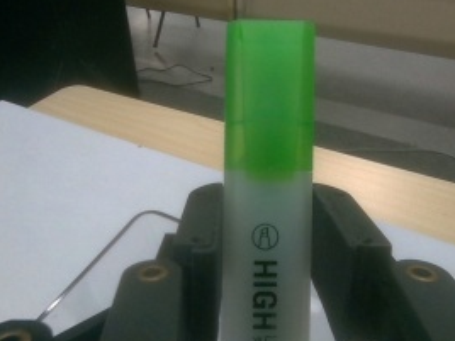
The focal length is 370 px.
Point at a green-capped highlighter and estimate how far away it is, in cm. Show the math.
Position in the image: (270, 46)
Edge pixels: (224, 205), (310, 207)
Size in the image = √((310 − 224)² + (207 − 205)²) = 86 px
Actual size ≈ 1.9 cm
Distance from the camera = focal length × actual size ÷ size in the image = 370 × 1.9 ÷ 86 = 8.2 cm
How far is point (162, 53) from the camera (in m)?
2.149
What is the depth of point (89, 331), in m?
0.065
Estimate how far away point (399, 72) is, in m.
1.942
